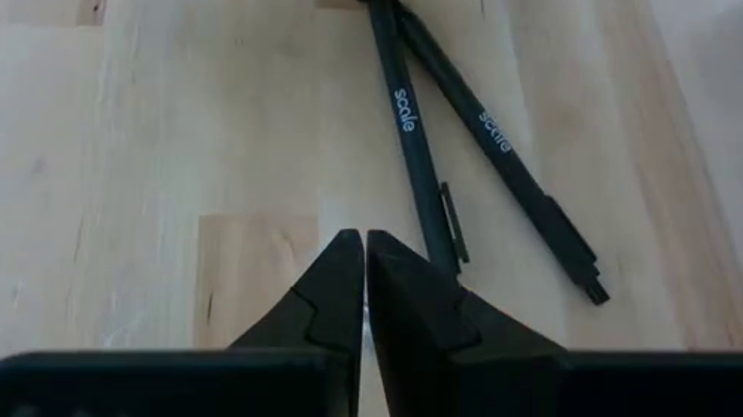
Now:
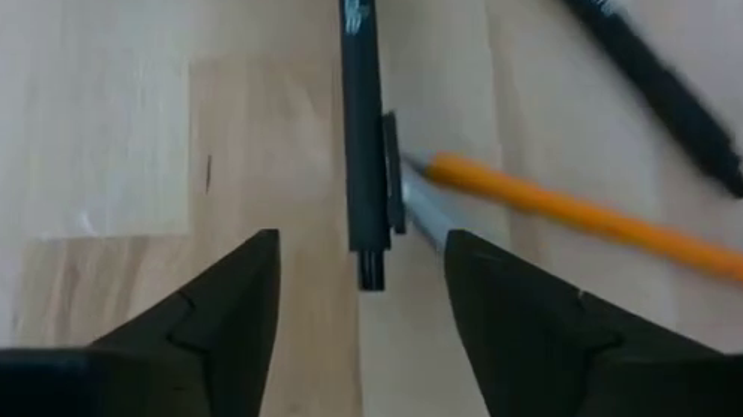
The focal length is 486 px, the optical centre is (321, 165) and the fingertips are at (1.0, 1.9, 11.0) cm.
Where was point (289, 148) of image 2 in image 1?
[274, 288]
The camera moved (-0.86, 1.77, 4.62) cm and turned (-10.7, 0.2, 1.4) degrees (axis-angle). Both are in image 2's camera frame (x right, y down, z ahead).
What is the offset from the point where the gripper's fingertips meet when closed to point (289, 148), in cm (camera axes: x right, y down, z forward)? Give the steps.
In image 1: (274, 288)
Lens distortion: small
Without the rotation = (274, 288) rotated by (10.7, -0.2, -1.4) degrees = (276, 196)
Disparity in y = 196 - 148 = 48 px
Pixels from centre = 196 - 165 = 31 px
Depth = (focal length * move down - pixels from centre * move ahead) / disparity = (486 * 1.77 - 31 * 4.62) / 48 = (860.22 - 143.22) / 48 = 717 / 48 = 14.9 cm
Right of the camera = (x - centre x) * depth / focal length = (289 - 321) * 14.9 / 486 = -1.0 cm
Down from the camera = (y - centre y) * depth / focal length = (148 - 165) * 14.9 / 486 = -0.5 cm
Offset = (right, down, depth) - fingertips = (-1.0, -0.5, 14.9) - (1.0, 1.9, 11.0) = (-2.0, -2.4, 3.9) cm
Between the fingers? no
